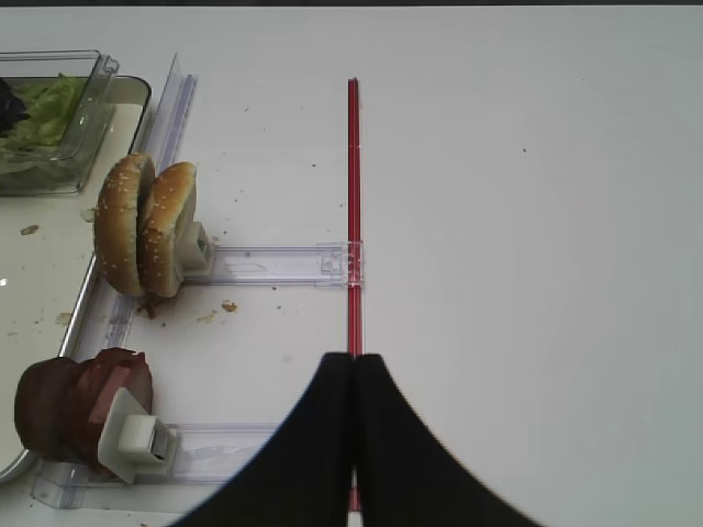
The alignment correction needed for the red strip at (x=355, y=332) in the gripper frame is 2 mm to the right and 118 mm down.
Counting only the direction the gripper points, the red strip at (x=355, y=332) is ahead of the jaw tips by 209 mm.
